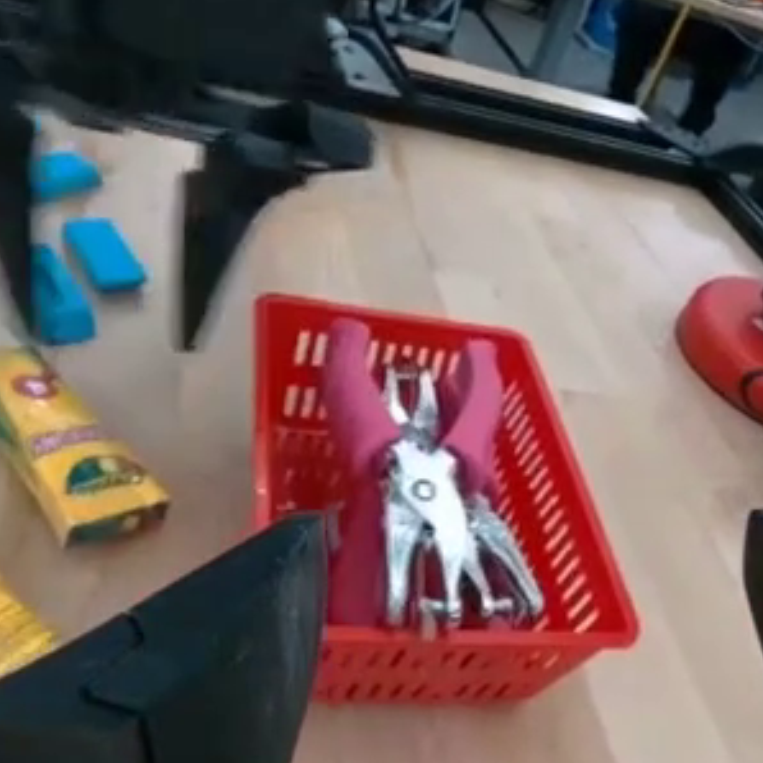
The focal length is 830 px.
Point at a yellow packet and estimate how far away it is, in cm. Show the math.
Position in the image: (101, 497)
Opposite edges: (15, 469), (84, 408)
Apparent span = √((84 - 15)² + (469 - 408)²) = 92 px
Real span ≈ 3.0 cm
Depth = focal length · real span / apparent span = 830 · 3.0 / 92 = 27.1 cm
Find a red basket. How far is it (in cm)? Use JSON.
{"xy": [469, 666], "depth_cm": 24.3}
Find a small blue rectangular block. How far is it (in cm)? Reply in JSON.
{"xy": [67, 323], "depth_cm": 34.2}
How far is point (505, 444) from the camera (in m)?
0.330
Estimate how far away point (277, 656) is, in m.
0.085
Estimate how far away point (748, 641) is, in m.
0.336
